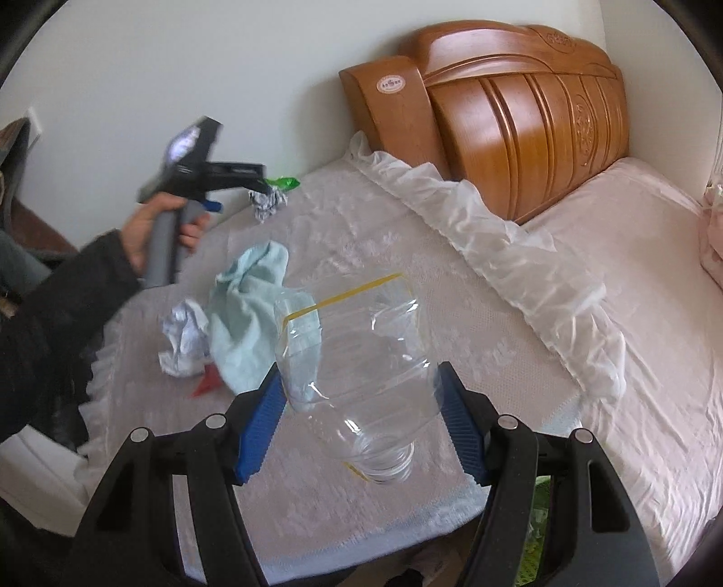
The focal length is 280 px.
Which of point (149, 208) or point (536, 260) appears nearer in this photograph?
point (149, 208)

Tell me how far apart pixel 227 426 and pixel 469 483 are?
0.18 meters

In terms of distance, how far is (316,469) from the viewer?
0.19 metres

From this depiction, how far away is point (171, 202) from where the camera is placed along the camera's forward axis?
21.4 cm

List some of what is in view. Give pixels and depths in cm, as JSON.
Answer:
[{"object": "mint towel", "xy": [246, 311], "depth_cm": 28.2}, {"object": "wooden headboard", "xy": [510, 113], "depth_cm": 47.6}]

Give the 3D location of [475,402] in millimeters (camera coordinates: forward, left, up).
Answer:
(83, -38, -35)

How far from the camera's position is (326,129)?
0.51 m

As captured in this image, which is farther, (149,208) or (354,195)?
(354,195)

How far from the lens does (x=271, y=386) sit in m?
0.10

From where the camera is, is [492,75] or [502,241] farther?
[492,75]

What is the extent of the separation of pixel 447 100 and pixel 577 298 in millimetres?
462

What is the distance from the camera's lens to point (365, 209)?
39.0 centimetres

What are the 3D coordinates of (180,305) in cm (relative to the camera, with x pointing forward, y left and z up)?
(27.8, 21.2, -0.9)

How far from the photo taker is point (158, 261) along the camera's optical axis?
0.21m

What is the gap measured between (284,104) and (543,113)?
0.65 m

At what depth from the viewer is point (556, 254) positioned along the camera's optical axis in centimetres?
23.6

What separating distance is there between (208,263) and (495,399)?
468 millimetres

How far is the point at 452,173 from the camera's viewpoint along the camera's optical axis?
534mm
